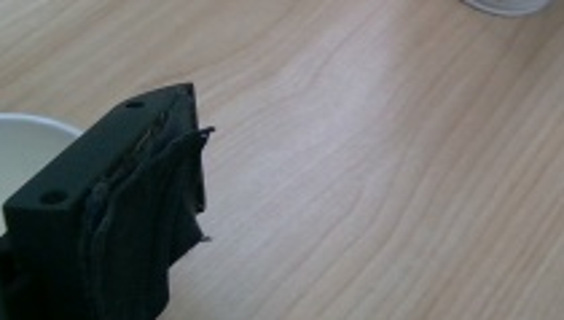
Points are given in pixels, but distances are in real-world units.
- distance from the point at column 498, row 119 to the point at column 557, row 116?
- 30 millimetres
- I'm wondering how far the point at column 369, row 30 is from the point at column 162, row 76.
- 96 millimetres
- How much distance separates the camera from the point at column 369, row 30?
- 272 millimetres
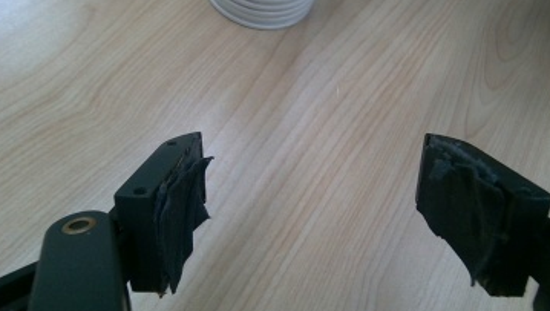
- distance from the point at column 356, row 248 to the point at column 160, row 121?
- 117 millimetres
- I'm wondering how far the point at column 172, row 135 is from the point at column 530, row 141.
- 214 millimetres
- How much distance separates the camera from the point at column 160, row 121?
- 170 millimetres
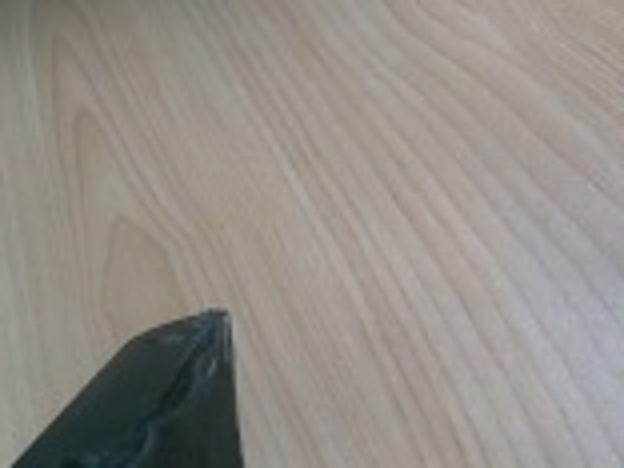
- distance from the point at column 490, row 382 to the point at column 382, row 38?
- 135 millimetres
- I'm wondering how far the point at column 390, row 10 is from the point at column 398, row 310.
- 121 millimetres
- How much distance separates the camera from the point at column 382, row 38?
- 288 millimetres
